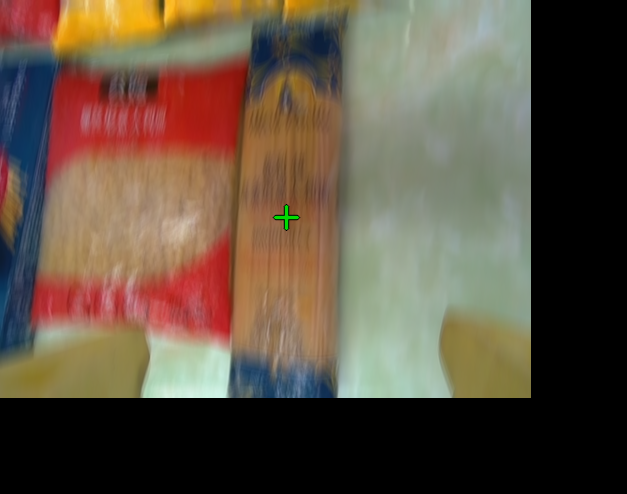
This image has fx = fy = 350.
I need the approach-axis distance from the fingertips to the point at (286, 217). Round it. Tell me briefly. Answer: 15 cm from the fingertips.
